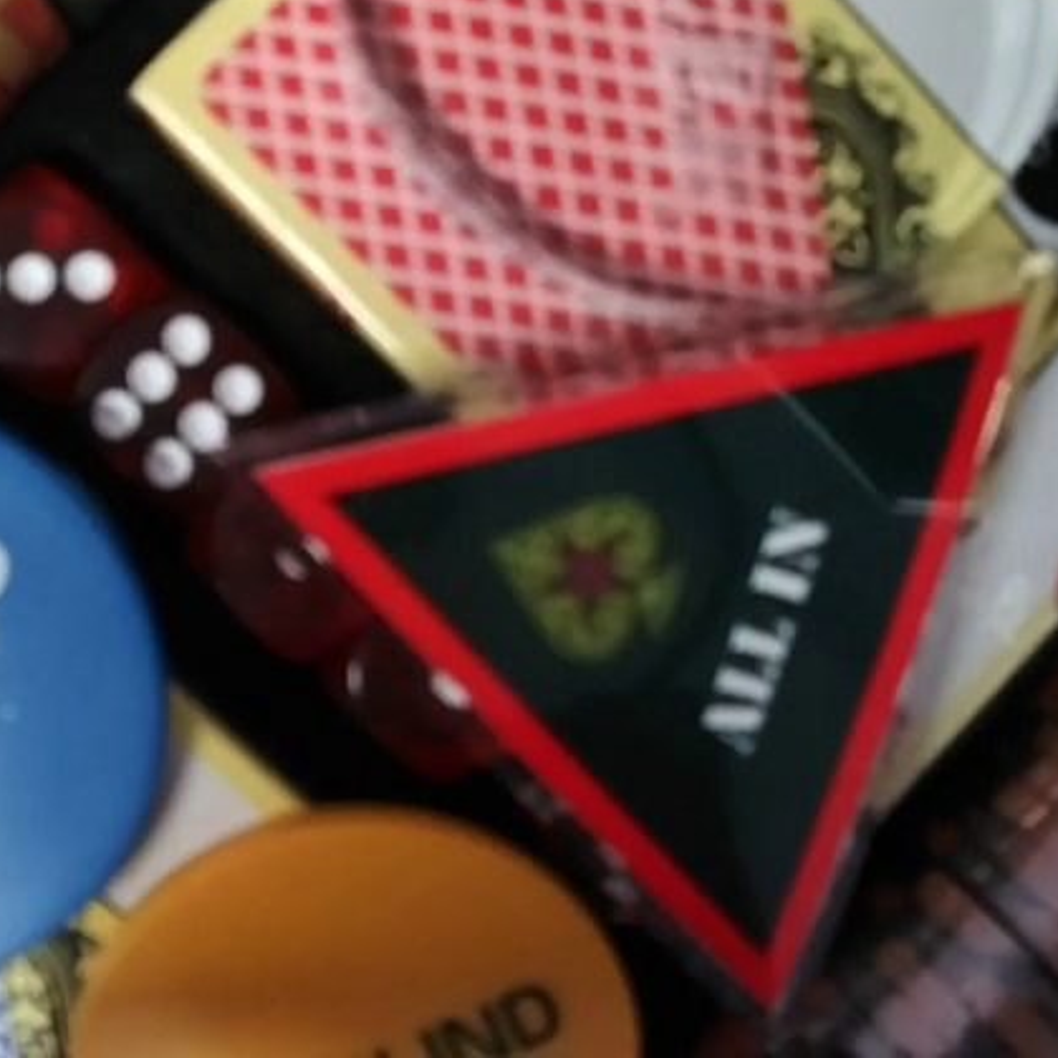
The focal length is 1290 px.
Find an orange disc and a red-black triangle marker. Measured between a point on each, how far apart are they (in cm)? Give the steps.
Orange disc: at (344, 933), depth ≈ 10.2 cm
Red-black triangle marker: at (670, 579), depth ≈ 9.6 cm
Gap across the image ≈ 3.9 cm
Depth gap = 10.2 − 9.6 = 0.6 cm
Straight-line distance = √(gap across the image² + depth gap²) = √(3.9² + 0.6²) = 3.9 cm
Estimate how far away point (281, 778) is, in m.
0.105
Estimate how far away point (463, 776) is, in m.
0.111
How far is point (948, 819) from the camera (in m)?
0.108
